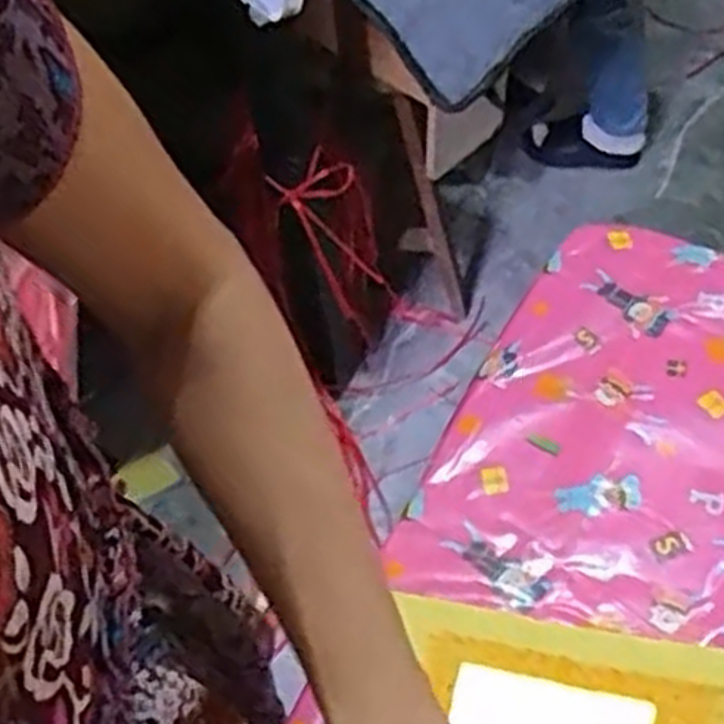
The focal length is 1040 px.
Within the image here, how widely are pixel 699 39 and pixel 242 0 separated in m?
1.305

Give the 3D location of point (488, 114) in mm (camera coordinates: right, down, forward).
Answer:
(169, -327, 1381)

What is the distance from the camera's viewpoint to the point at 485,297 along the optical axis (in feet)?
5.854

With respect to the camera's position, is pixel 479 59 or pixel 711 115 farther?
pixel 711 115

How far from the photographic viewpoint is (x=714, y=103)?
6.620 ft

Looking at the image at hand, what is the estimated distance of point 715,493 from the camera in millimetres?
684

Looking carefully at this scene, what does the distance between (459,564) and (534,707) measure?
0.146 meters

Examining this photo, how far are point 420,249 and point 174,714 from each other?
126.2cm

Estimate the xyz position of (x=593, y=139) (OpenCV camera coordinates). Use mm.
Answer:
(415, -398, 1850)

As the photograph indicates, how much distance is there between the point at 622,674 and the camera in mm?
546

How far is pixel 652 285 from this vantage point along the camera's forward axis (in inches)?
31.59

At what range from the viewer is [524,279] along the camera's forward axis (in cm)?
181.5

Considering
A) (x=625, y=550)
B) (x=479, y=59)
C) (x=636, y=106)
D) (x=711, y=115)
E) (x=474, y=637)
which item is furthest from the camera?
(x=711, y=115)

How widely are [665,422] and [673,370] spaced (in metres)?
0.045

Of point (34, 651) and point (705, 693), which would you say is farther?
point (705, 693)

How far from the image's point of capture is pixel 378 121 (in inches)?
64.72

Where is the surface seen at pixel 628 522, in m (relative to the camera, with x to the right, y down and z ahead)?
(0.179, 0.108, 0.682)

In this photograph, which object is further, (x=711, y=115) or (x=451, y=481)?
(x=711, y=115)

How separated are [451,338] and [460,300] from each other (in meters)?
0.071

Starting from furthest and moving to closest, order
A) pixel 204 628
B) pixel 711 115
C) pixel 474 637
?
pixel 711 115 > pixel 474 637 > pixel 204 628

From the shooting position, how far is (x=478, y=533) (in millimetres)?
688

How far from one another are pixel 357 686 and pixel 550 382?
388 mm

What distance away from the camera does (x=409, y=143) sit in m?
1.549
